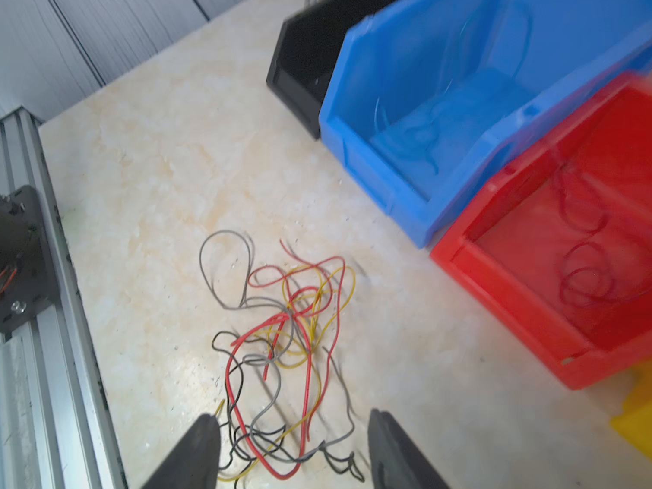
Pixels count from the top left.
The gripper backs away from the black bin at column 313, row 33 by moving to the left.
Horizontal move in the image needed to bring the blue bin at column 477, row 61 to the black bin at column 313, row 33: left.
